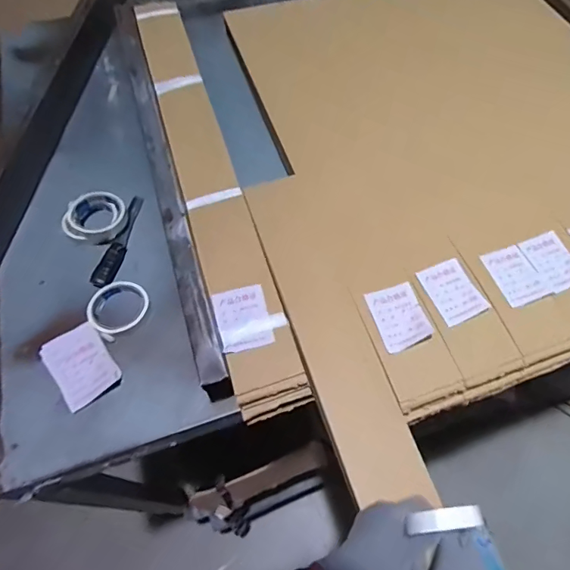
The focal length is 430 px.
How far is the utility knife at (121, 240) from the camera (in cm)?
79.8
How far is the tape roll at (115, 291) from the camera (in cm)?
71.5
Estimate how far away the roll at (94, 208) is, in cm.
80.7
